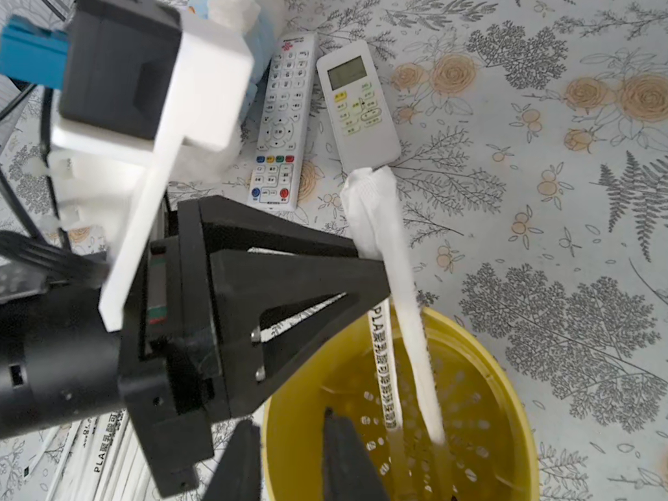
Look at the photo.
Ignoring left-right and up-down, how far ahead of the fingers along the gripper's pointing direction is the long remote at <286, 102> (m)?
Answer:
0.366 m
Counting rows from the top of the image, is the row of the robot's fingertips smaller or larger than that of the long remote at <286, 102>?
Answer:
larger
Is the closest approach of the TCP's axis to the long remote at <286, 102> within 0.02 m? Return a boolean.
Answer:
false
